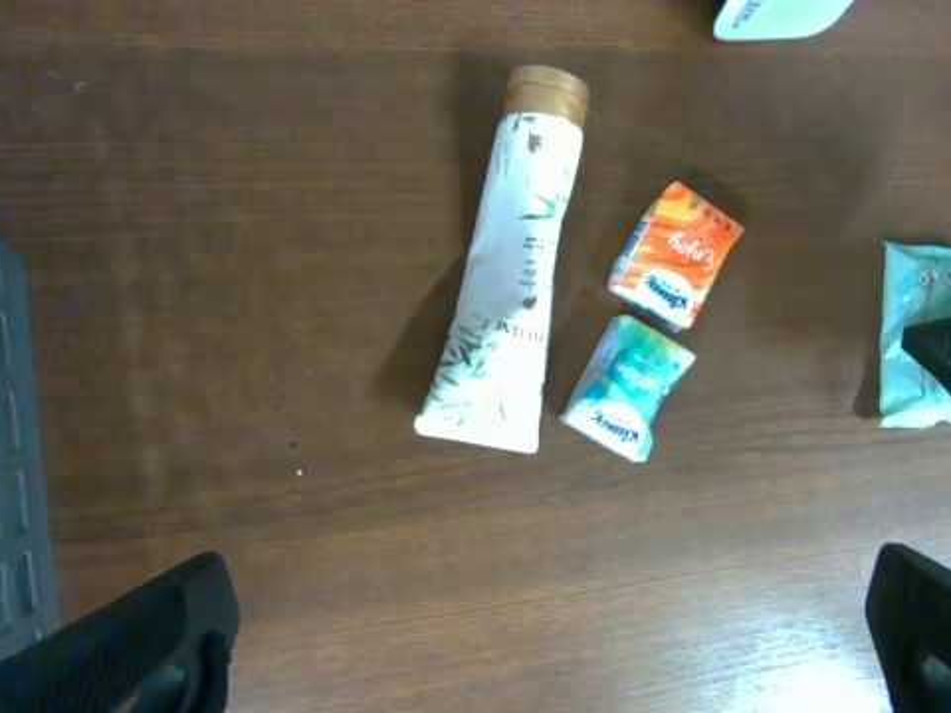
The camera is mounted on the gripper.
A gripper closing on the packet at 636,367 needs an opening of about 5 cm.
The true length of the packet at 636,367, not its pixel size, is 7 cm.
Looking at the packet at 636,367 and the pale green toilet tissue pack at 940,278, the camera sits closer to the packet.
